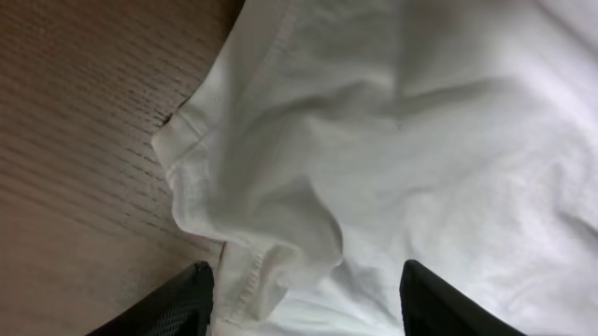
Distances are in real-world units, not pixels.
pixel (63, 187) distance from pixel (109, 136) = 3.6 centimeters
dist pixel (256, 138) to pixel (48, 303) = 15.2 centimeters
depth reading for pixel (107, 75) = 12.1 centimeters
